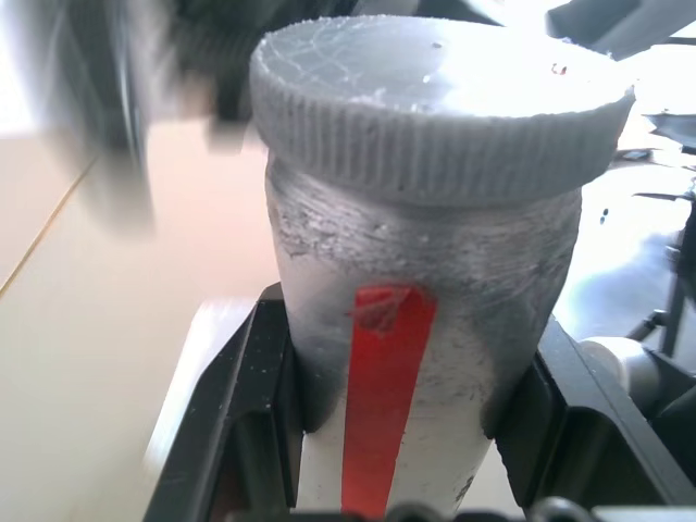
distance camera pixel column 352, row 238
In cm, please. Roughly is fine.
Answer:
5cm.
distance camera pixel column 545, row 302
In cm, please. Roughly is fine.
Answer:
6cm.
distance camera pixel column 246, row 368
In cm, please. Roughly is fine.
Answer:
6cm.
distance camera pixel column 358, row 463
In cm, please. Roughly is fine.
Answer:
8cm.
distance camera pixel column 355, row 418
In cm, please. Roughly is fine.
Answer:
7cm.
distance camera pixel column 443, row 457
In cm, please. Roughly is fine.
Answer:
7cm.
